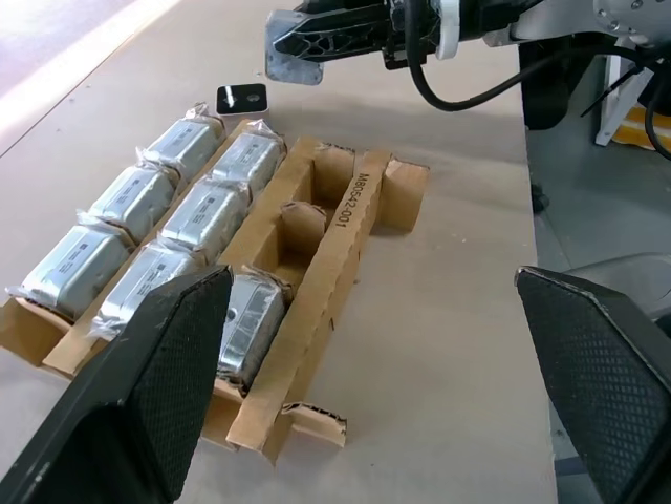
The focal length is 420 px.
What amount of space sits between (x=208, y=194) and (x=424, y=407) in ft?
0.486

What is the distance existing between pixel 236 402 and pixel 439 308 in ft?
0.375

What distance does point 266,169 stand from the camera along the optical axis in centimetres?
23.4

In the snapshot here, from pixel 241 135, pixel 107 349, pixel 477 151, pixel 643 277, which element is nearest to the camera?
pixel 107 349

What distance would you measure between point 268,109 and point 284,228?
144mm

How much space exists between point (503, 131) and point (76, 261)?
0.294 m

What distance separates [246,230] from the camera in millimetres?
214

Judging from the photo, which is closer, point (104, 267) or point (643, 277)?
point (104, 267)

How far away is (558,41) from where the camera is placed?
27.1cm

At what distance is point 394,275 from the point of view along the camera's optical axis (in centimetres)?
23.5

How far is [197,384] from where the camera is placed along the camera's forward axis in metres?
0.079

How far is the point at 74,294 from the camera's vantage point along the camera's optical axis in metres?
0.181

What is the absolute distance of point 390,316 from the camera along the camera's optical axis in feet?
0.716

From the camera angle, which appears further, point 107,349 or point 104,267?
point 104,267

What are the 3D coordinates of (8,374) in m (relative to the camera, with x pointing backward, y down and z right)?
(-0.192, 0.057, -0.155)

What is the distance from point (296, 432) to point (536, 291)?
131 mm

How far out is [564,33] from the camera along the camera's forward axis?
9.70 inches

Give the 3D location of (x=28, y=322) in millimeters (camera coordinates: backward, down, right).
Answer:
(-187, 31, -142)

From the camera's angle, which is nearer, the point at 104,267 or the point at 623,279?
the point at 104,267

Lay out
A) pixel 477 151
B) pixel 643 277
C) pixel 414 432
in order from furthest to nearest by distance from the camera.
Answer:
pixel 643 277
pixel 477 151
pixel 414 432

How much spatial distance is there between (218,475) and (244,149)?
0.165 meters

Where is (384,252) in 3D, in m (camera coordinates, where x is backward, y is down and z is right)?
(-0.245, -0.001, 0.028)

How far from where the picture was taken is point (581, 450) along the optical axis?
74mm
